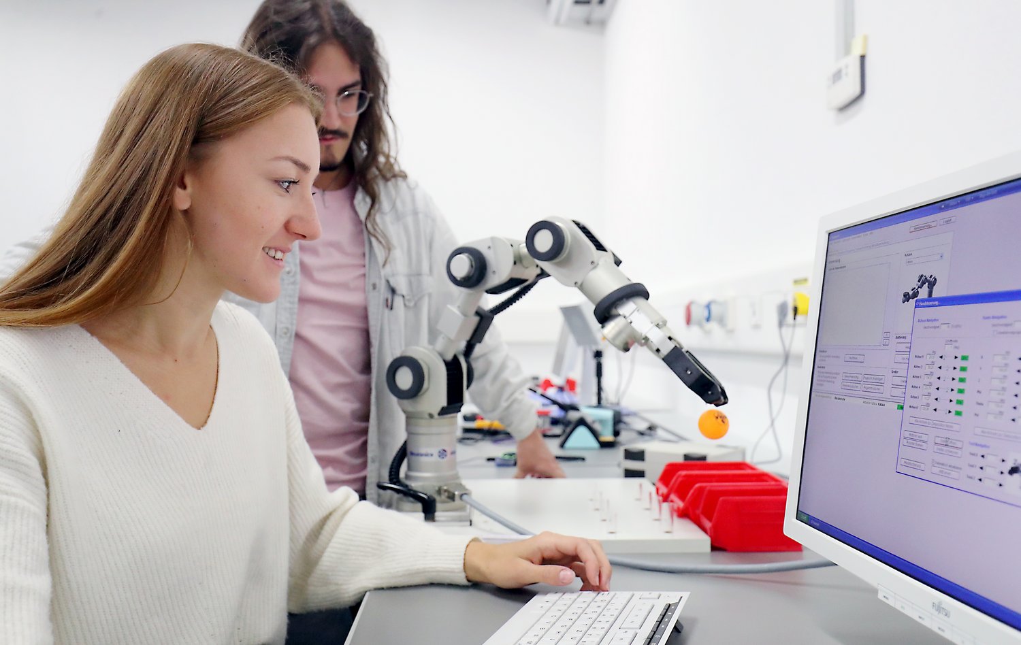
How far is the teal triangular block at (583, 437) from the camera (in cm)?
181.4
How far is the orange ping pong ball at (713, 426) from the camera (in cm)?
110.3
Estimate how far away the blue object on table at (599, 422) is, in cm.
189.6
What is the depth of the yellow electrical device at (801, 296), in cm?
135.4
